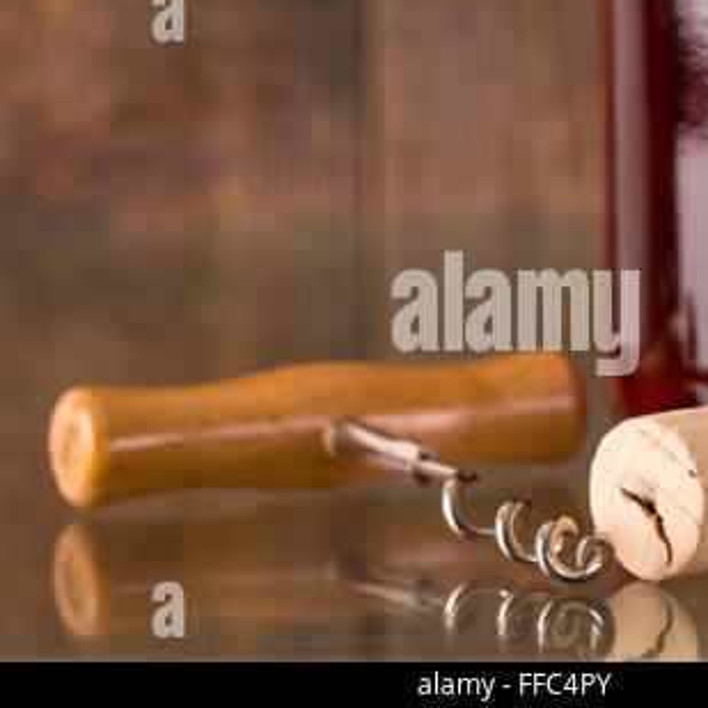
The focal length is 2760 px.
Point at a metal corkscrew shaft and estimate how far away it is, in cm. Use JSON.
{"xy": [454, 507], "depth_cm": 40.6}
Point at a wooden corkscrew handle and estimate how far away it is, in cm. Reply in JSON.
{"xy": [299, 422], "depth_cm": 44.2}
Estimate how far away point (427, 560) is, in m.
0.405
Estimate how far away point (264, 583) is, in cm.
39.2
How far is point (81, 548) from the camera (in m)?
0.420
